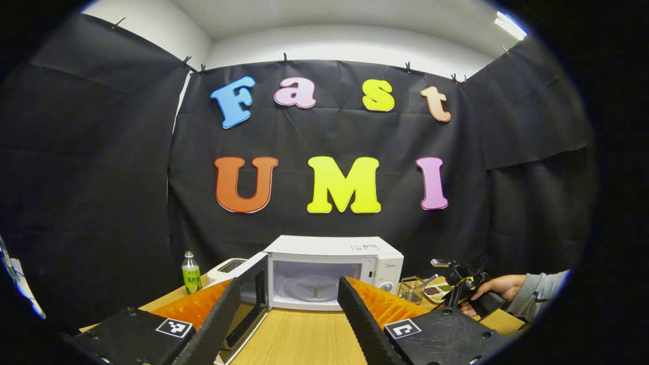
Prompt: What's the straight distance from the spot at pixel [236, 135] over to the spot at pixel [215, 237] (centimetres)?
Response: Roughly 60.0cm.

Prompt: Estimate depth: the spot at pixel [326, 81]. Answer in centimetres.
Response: That's 104.4cm.

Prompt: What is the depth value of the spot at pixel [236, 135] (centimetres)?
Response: Looks like 95.9cm.

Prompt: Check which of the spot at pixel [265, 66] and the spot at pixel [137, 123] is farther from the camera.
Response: The spot at pixel [265, 66], I'd say.

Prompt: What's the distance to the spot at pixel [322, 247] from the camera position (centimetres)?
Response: Approximately 61.1cm.

